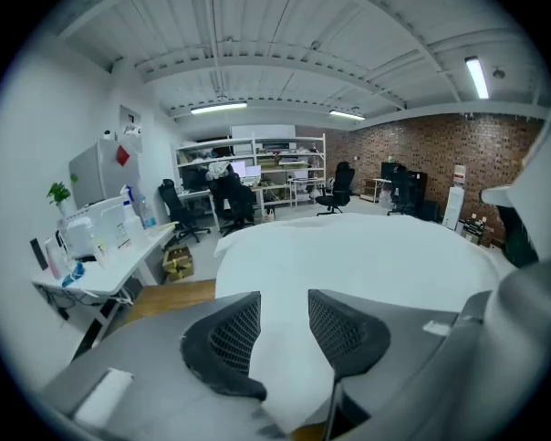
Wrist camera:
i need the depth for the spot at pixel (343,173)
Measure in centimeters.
Depth: 227.8 cm.
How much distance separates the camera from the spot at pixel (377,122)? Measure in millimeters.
That's 2982 mm.
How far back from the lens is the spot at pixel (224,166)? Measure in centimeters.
Looks like 167.9 cm.
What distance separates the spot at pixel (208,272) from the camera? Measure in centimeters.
Somewhere near 145.1 cm.
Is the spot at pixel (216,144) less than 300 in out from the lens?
yep
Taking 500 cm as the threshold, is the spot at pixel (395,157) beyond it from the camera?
nope
